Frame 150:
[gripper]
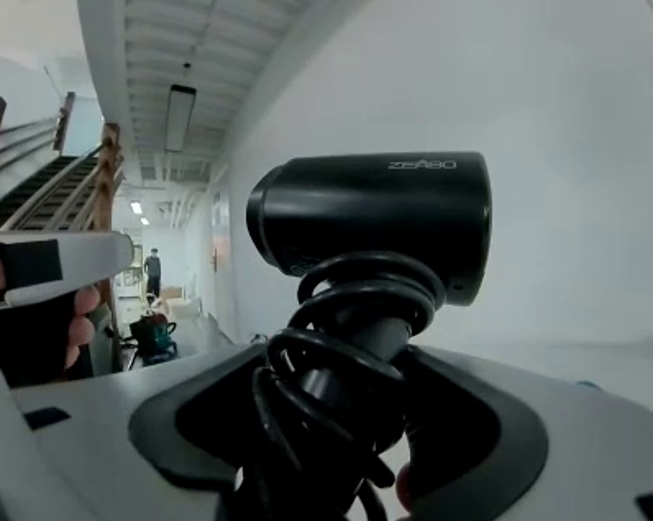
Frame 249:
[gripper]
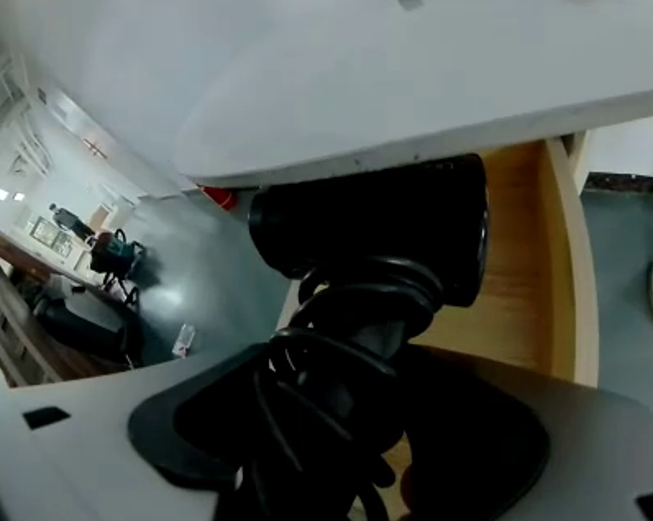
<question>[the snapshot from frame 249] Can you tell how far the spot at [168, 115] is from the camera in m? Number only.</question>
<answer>1.12</answer>
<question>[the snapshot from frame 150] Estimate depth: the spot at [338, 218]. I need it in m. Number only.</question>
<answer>0.11</answer>
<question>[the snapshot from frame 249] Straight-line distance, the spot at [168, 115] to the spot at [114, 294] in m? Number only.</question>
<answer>2.31</answer>
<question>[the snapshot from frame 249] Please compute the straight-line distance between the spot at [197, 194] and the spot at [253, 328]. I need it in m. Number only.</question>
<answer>1.74</answer>
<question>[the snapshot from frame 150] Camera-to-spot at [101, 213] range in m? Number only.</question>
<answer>1.89</answer>
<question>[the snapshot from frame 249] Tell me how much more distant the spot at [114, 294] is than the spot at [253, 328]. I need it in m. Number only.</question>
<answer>1.17</answer>
